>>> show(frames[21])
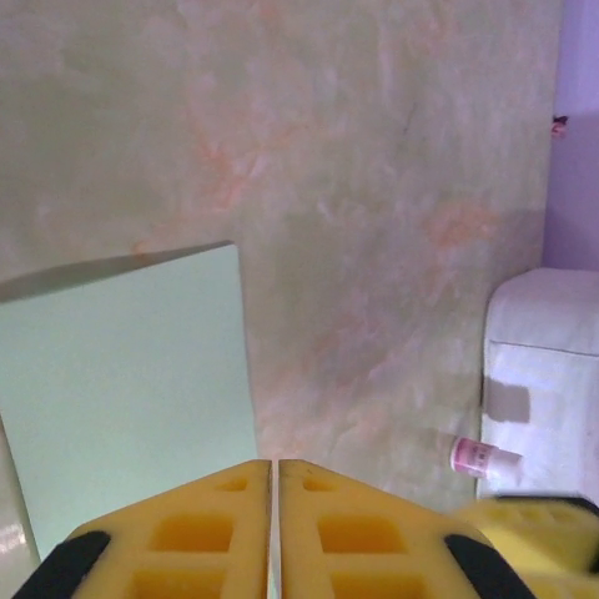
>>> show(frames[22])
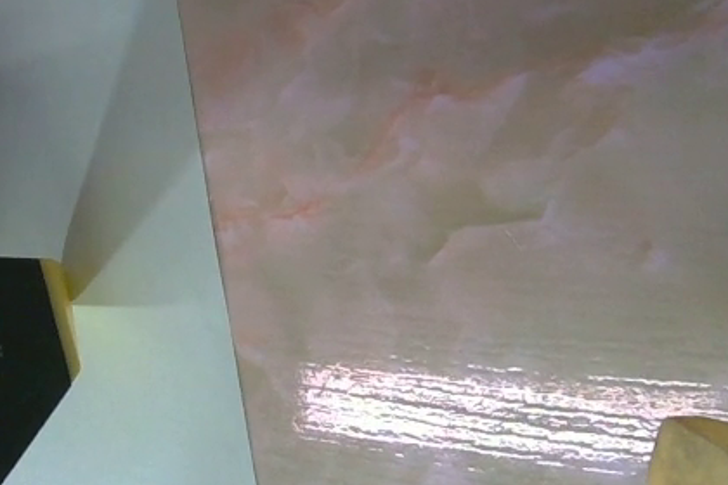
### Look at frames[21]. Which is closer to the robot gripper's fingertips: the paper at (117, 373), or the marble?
the paper

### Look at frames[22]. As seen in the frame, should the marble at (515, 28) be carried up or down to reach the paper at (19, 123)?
down

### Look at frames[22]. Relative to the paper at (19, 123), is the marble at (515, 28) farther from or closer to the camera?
closer

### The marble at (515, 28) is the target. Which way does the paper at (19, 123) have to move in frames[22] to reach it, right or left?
right

